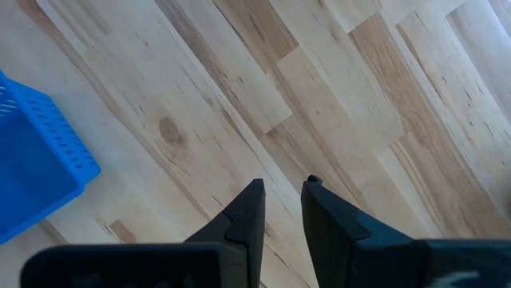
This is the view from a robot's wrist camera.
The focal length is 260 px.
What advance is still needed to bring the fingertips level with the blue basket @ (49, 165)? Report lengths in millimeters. 128
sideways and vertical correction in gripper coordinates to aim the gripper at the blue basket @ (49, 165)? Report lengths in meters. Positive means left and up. [0.216, -0.050]
